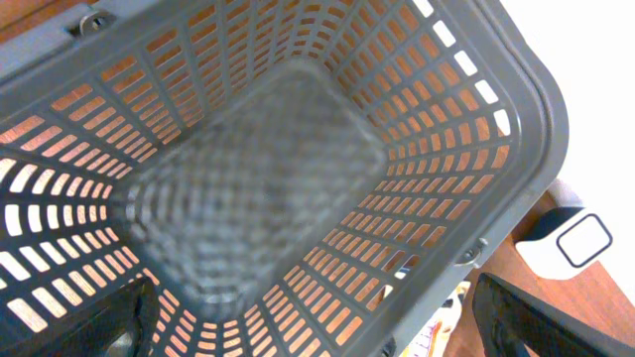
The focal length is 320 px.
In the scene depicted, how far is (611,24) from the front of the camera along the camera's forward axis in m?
0.391

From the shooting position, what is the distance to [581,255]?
54.9cm

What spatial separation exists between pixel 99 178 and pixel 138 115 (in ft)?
0.322

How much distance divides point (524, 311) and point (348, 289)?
0.807 ft

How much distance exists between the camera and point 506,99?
0.300m

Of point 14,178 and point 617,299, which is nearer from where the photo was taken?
point 14,178

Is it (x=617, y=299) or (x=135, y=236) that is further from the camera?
(x=617, y=299)

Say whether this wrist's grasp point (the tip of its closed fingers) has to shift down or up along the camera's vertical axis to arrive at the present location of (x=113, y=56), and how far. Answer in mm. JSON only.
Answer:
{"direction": "up", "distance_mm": 118}

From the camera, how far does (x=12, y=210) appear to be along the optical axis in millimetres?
259

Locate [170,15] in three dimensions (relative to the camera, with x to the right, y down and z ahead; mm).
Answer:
(-105, -116, 226)

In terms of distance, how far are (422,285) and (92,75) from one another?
27.8 centimetres

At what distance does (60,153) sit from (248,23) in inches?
7.89

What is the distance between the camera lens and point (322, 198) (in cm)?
47.5

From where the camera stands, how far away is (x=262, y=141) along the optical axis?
45.8 cm

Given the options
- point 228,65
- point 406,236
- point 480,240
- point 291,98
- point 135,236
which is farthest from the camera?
point 291,98

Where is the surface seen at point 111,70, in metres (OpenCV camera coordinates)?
(-0.155, -0.081, 0.238)

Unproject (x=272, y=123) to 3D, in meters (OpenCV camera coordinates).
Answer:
(-0.067, -0.080, 0.464)

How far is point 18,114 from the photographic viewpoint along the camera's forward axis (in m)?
0.202

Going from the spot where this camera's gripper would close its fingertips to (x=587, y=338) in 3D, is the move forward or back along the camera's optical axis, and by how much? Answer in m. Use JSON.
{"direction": "back", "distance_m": 0.033}

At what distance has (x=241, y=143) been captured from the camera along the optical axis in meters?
0.449

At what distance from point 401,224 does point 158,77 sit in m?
0.273

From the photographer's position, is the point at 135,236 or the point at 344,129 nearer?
the point at 135,236

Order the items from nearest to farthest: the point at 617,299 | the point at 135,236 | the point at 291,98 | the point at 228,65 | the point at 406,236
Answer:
the point at 406,236 → the point at 228,65 → the point at 135,236 → the point at 291,98 → the point at 617,299

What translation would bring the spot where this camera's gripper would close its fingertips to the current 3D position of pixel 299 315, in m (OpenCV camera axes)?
(-0.019, 0.107, 0.236)

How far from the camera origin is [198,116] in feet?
1.343

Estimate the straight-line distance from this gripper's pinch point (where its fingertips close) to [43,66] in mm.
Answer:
217

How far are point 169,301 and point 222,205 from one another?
0.438ft
